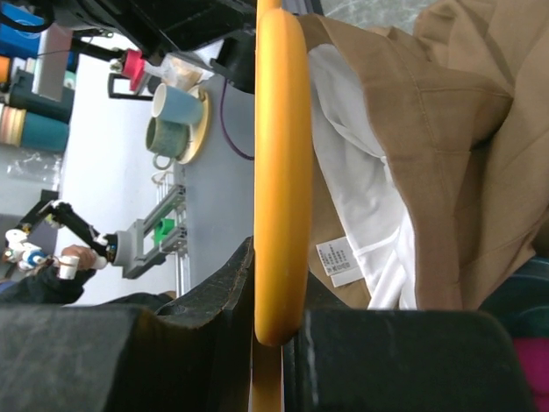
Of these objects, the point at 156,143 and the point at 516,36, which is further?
the point at 156,143

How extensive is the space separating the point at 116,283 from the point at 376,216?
1541mm

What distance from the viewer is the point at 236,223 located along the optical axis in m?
0.675

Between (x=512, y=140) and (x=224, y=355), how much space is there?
0.779ft

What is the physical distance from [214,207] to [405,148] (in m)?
0.604

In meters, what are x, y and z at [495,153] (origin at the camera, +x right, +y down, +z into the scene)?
(0.148, -0.035, 0.226)

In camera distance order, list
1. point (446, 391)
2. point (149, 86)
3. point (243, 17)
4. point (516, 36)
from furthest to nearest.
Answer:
point (149, 86) → point (516, 36) → point (243, 17) → point (446, 391)

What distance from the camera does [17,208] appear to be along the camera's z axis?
207.7 centimetres

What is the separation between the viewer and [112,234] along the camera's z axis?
3.487ft

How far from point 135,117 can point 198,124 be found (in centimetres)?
185.8

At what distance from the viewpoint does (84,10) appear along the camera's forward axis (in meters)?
0.268

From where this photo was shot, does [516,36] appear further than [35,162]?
No

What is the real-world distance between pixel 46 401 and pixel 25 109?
8.824ft

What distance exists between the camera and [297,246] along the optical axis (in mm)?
63

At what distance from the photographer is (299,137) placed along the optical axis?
61 millimetres

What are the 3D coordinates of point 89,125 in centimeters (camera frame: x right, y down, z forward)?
(-123.5, -53.4, 229.9)

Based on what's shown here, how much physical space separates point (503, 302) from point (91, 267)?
1.043 meters

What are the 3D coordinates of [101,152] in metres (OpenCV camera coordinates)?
(-1.154, -0.354, 2.303)

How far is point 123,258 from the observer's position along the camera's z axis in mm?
1048

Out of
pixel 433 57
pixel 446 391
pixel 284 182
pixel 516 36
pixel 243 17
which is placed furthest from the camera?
pixel 433 57

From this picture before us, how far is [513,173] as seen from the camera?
0.214 m

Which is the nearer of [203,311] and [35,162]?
[203,311]

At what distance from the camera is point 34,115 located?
215.8cm
